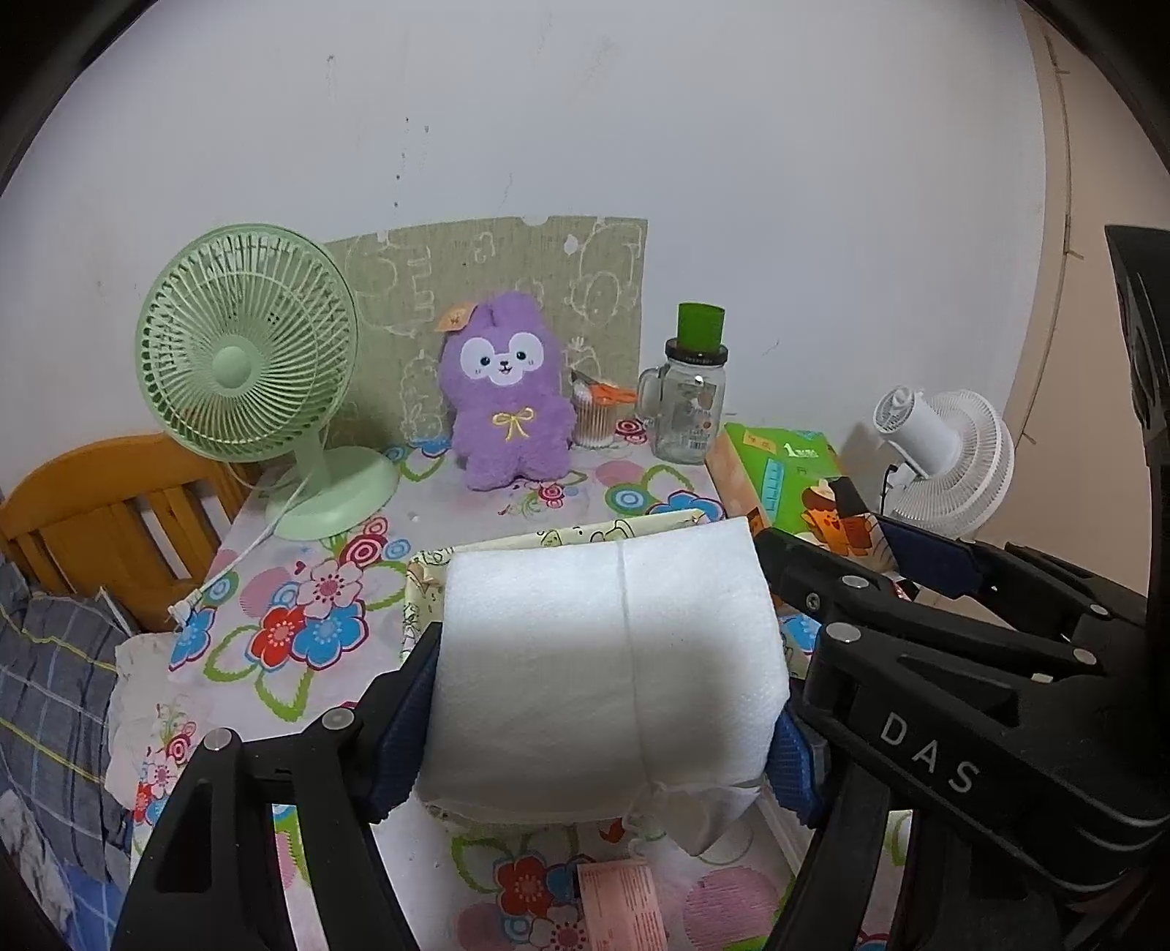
On a crowded shelf, which would be harder to squeeze into a gap, the white tissue pack or the purple plush?
a) the purple plush
b) the white tissue pack
a)
If you read the photo like a line of English text, does the green fan come after or before the middle?
a) after
b) before
b)
Which one would be too big for the other's tight-fitting case, the purple plush or the white tissue pack?
a) the white tissue pack
b) the purple plush
b)
Trimming the image upward from its lower edge, which of the white tissue pack or the purple plush is the last to be trimmed off?
a) the white tissue pack
b) the purple plush
b)
After a quarter turn counterclockwise, is the green fan above or below the purple plush?
a) below
b) above
a)
Would the green fan need a longer hook than the green lid to pull it in to the camera?
a) yes
b) no
b)
